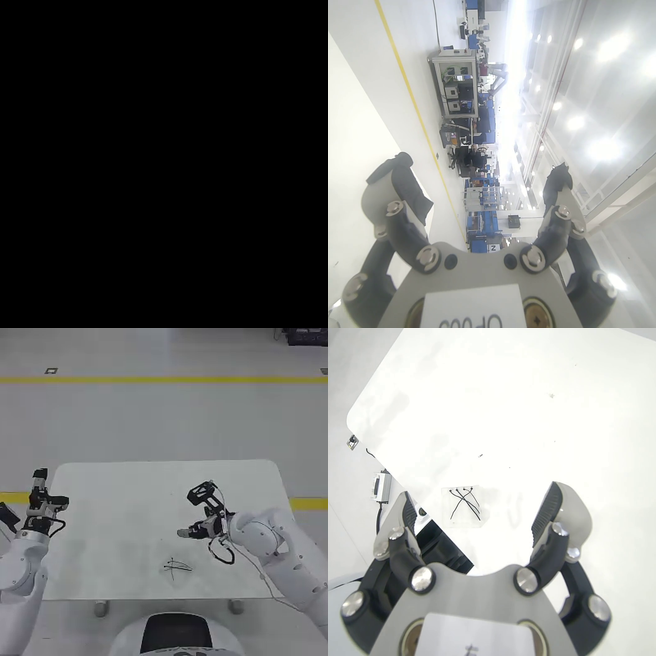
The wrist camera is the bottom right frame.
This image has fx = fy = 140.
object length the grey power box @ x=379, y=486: 277 mm
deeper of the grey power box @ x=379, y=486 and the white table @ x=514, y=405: The grey power box
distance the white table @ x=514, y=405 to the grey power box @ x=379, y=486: 1277 mm
